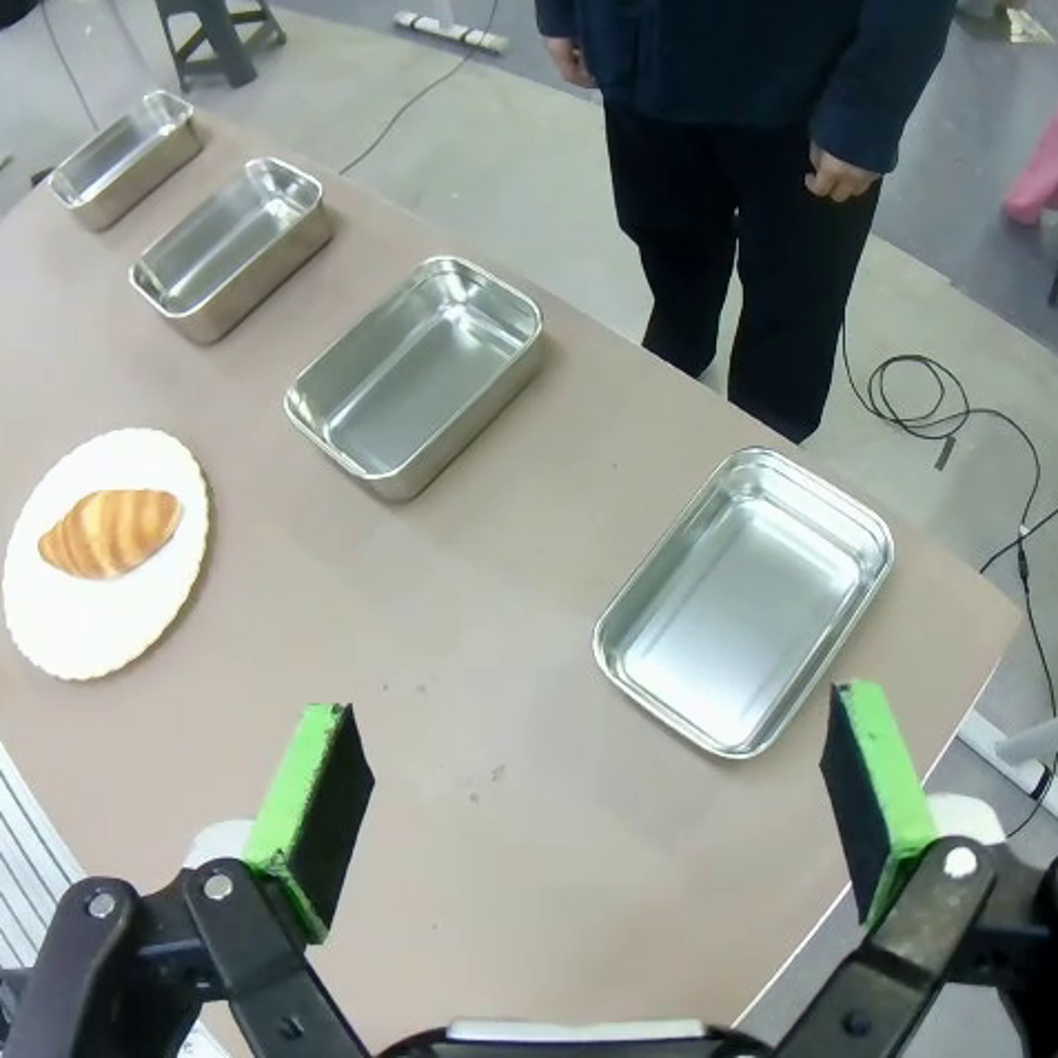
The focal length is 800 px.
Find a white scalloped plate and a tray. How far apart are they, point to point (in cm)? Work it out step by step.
White scalloped plate: at (78, 631), depth ~ 55.9 cm
Tray: at (719, 635), depth ~ 52.2 cm
Difference in the image plane ~ 49.4 cm
Depth difference = 55.9 - 52.2 = 3.7 cm
Straight-line distance = sqrt(difference in the image plane**2 + depth difference**2) = sqrt(49.4**2 + 3.7**2) = 49.5 cm
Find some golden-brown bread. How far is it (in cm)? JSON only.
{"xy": [114, 531], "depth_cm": 56.2}
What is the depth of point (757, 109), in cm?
73.0
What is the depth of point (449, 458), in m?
0.58
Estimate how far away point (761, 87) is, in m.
0.70
